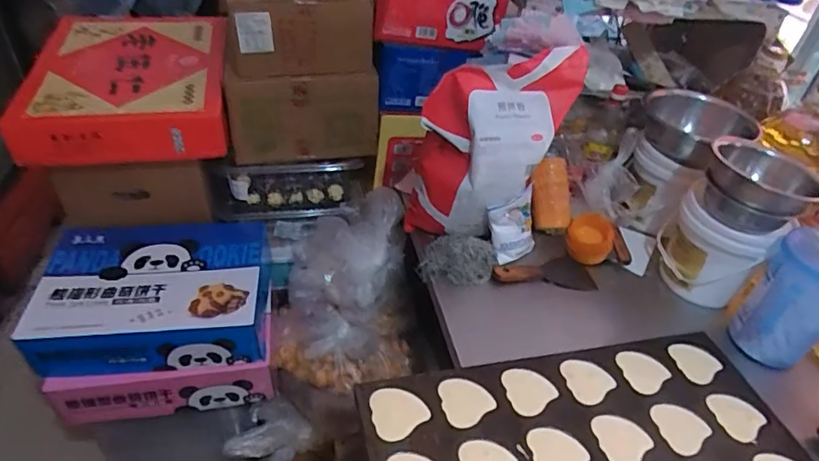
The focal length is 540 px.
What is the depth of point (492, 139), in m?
0.894
